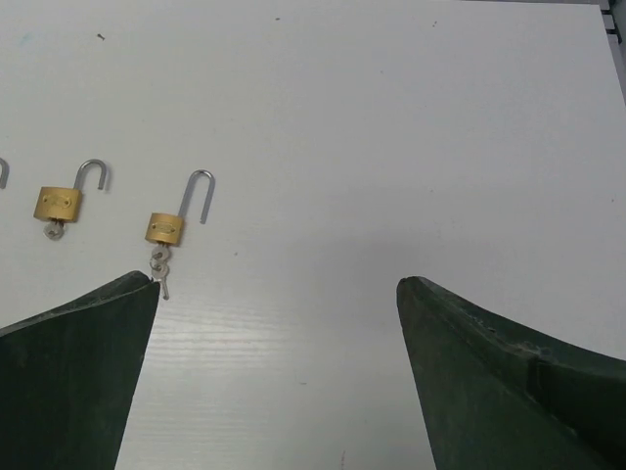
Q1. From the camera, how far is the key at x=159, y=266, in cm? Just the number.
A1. 37.4

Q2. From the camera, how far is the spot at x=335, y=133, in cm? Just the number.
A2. 43.1

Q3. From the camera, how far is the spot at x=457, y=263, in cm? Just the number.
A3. 39.5

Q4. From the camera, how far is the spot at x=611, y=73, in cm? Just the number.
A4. 47.7

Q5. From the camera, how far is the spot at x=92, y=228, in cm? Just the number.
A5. 38.2

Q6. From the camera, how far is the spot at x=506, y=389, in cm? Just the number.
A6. 8.3

